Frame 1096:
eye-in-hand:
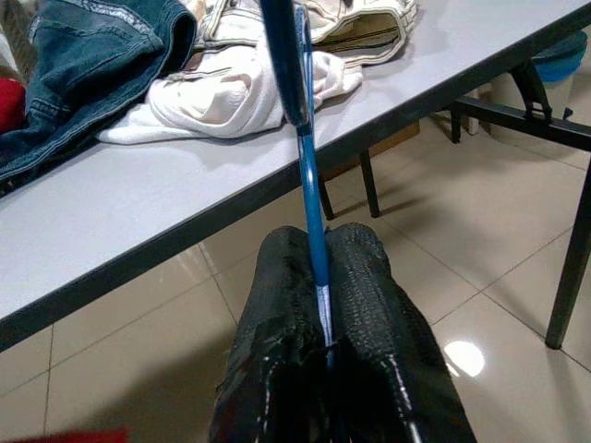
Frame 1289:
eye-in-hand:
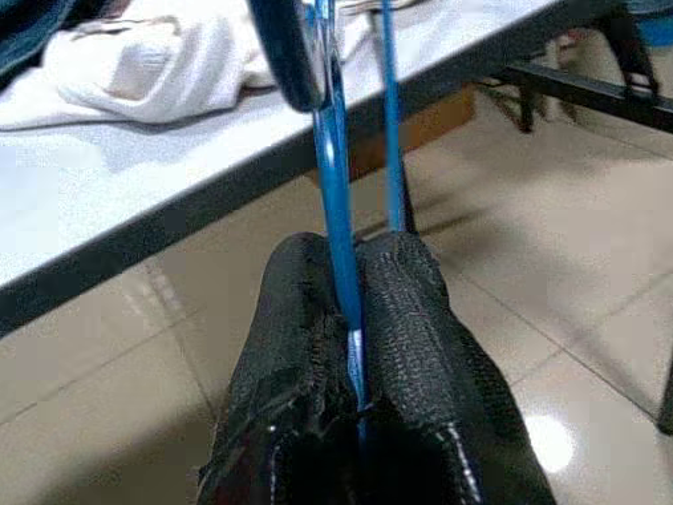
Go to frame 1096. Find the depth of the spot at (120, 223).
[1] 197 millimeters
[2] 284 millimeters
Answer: 1
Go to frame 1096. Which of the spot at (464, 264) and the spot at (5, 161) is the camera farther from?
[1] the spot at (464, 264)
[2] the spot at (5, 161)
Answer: 1
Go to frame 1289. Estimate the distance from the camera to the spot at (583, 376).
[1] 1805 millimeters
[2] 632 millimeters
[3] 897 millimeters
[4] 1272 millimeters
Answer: 3
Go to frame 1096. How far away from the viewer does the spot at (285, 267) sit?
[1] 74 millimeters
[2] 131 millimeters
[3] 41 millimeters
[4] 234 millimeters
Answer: 1
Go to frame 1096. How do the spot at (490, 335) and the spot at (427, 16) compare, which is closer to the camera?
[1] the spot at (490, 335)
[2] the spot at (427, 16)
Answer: 2
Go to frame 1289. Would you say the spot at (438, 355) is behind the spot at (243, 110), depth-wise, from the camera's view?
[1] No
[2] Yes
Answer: 1
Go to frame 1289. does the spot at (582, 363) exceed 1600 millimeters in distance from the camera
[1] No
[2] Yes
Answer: 1
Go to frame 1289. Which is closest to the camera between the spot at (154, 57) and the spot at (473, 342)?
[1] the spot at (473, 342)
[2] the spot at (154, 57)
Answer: 1
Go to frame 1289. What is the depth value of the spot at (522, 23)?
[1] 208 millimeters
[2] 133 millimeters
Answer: 1
